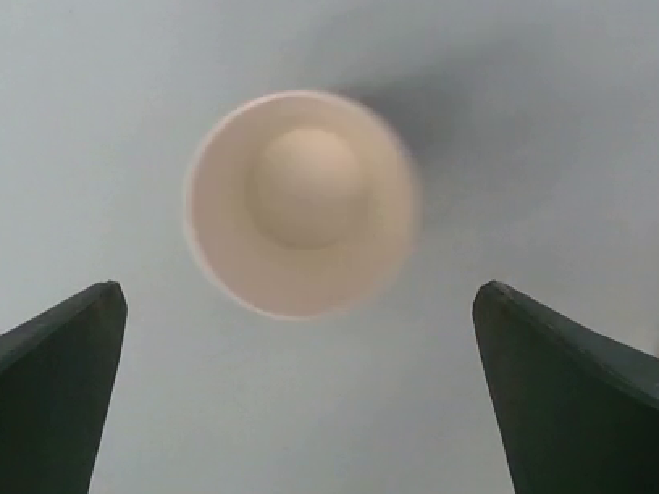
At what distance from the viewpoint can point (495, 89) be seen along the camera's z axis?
12.23 inches

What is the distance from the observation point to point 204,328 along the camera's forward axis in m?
0.333

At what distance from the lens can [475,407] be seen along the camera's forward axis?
1.114 feet

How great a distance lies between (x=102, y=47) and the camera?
0.307 meters

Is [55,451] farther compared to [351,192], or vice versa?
[351,192]

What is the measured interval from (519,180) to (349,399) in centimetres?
14.3

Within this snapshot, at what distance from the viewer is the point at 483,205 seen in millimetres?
321

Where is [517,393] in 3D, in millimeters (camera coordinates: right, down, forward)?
(37, 28, 125)

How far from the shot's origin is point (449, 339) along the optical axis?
13.12 inches

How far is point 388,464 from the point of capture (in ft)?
1.133

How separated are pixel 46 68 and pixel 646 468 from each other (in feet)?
1.038

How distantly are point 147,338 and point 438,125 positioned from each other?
0.613 ft

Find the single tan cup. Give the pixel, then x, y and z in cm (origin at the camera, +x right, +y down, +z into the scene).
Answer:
[299, 204], at (-1.5, -2.2, 32.1)

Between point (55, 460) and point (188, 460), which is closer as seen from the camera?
point (55, 460)

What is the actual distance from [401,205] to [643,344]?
0.179 metres

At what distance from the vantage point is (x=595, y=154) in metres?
0.316

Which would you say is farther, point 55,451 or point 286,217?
point 286,217

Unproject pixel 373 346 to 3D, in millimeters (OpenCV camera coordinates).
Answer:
(23, 52, 334)
